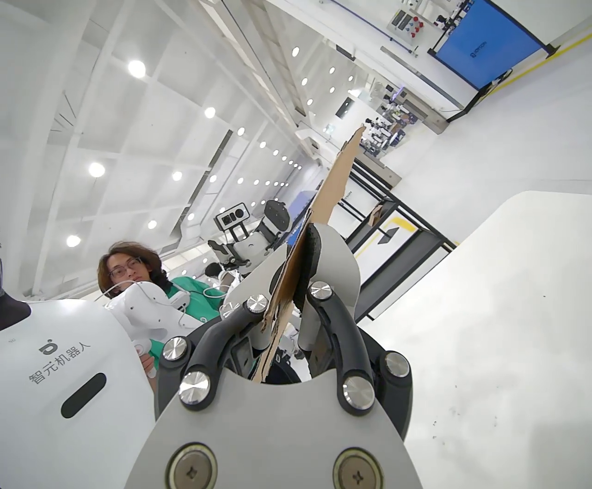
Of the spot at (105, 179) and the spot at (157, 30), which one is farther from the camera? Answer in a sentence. The spot at (105, 179) is the farther one.
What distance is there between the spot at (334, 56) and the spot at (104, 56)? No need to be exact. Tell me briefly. Approximately 15 ft.
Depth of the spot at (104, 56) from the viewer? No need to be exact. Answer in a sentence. It's about 8 ft away.
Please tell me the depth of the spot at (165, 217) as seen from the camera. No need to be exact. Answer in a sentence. That's 16 ft.
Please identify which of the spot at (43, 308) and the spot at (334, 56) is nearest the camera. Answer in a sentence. That would be the spot at (43, 308).
